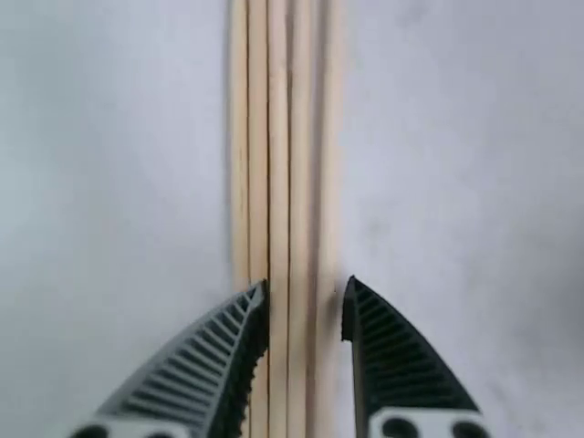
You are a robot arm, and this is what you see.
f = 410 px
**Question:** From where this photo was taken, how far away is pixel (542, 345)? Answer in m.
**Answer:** Somewhere near 0.136 metres.

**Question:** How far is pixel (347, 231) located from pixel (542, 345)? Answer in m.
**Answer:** Around 0.074 metres.

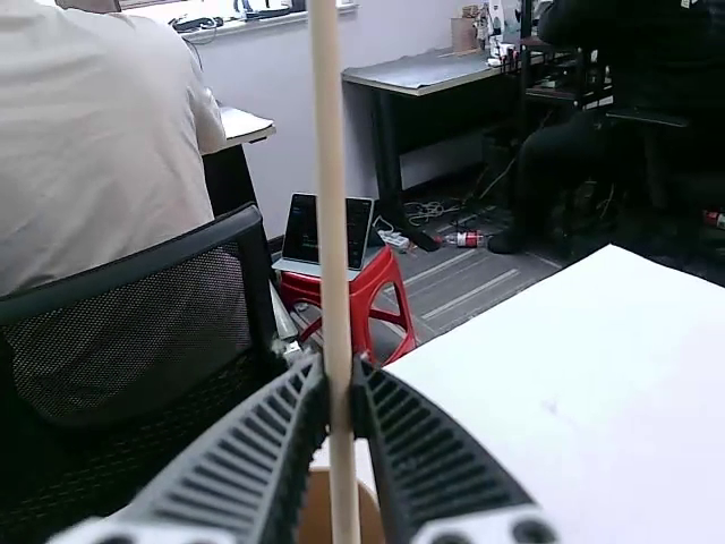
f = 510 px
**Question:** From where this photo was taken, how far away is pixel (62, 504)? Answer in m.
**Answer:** Somewhere near 0.626 metres.

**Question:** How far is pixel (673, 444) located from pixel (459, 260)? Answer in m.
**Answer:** Around 1.579 metres.

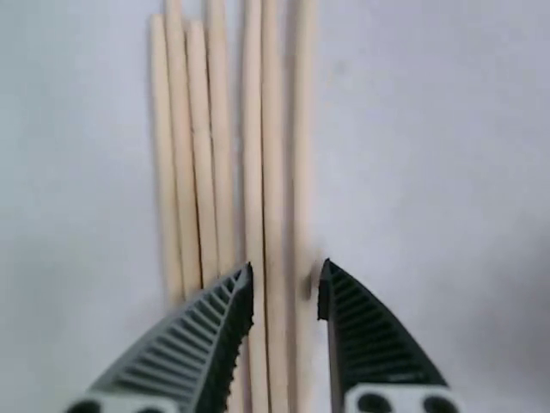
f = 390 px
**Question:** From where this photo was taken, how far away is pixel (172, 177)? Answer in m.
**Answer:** Somewhere near 0.138 metres.

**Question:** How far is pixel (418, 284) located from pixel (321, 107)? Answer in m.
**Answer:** Around 0.072 metres.

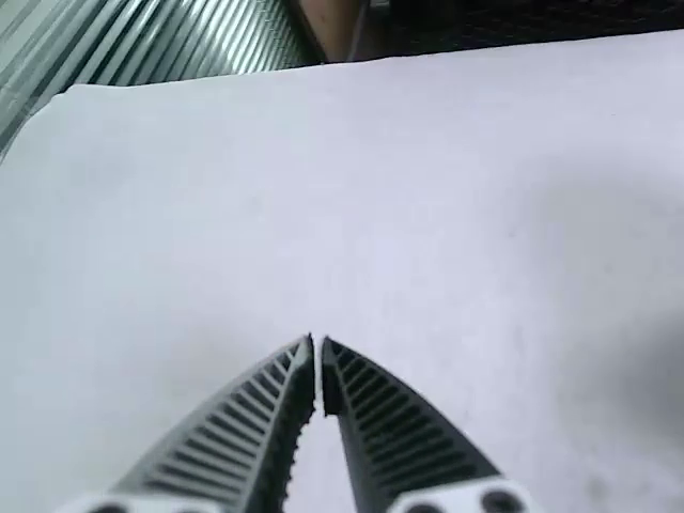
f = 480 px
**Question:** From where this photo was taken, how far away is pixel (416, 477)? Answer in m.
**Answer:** Somewhere near 0.088 metres.

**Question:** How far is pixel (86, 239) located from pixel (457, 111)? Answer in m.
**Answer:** Around 0.289 metres.

